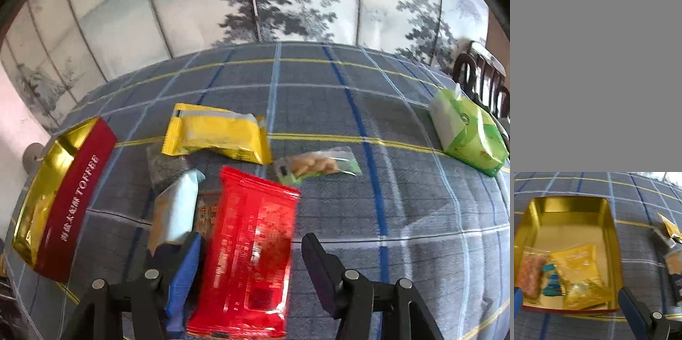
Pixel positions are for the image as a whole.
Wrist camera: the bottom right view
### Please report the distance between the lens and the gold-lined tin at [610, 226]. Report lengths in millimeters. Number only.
262

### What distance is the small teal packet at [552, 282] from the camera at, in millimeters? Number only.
188

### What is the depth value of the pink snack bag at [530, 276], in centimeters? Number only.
19.1

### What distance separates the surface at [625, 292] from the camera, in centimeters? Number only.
10.4

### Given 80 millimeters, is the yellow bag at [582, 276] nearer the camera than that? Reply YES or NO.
NO

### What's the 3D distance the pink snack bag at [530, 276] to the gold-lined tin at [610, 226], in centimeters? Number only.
17.5

